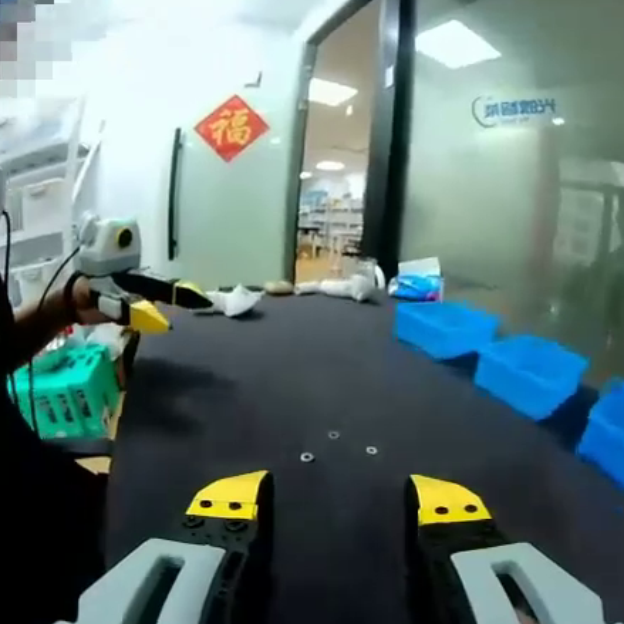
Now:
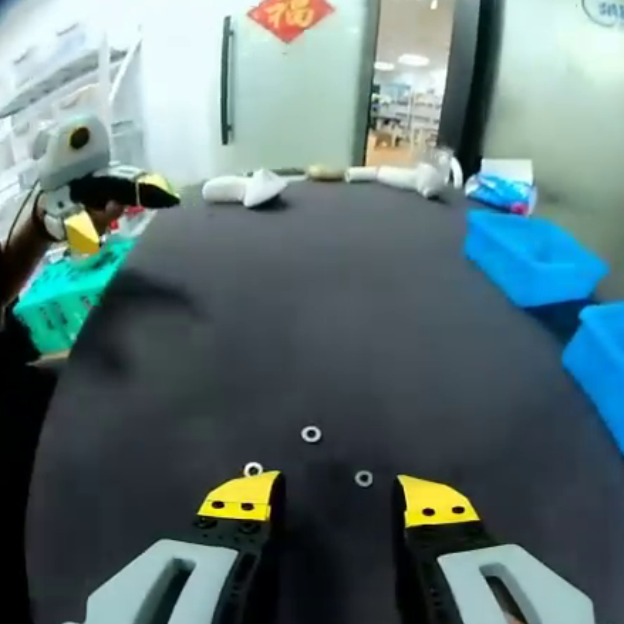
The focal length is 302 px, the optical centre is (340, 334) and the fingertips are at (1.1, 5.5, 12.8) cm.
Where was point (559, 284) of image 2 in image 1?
[466, 339]
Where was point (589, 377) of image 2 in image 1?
[495, 385]
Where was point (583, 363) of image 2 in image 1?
[488, 378]
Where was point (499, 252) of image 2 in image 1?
[419, 327]
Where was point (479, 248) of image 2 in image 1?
[403, 326]
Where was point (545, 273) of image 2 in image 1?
[454, 334]
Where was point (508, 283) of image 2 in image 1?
[428, 347]
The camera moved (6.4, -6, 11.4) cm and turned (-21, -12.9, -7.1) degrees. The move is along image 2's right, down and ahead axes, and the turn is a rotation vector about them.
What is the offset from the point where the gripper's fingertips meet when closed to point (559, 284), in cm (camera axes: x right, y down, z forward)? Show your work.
Match in image 1: (466, 339)
Lens distortion: too large to triangulate
Depth ≈ 24.5 cm
Right of the camera ≈ 22.2 cm
Down from the camera ≈ -5.1 cm
Offset = (right, down, depth) - fingertips = (22.2, -5.1, 24.5) - (1.1, 5.5, 12.8) = (21.1, -10.6, 11.7) cm
Between the fingers? no
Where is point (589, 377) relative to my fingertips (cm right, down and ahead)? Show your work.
Match in image 1: (495, 385)
Lens distortion: significant, but it mostly cancels in the depth
Without the rotation = (495, 385) rotated by (21, 12.9, 7.1) degrees = (591, 299)
Shift in y = 299 - 377 = -78 px
Pixels from centre = 299 - 334 = -35 px
Depth = (focal length × move down - pixels from centre × move ahead) / shift = (302 × (-6) - (-35) × 11.4) / (-78) = (-1812 - (-399)) / (-78) = -1413 / (-78) = 18.1 cm
Right of the camera ≈ 20.1 cm
Down from the camera ≈ 3.4 cm
Offset = (right, down, depth) - fingertips = (20.1, 3.4, 18.1) - (1.1, 5.5, 12.8) = (19.0, -2.1, 5.3) cm
Between the fingers? no
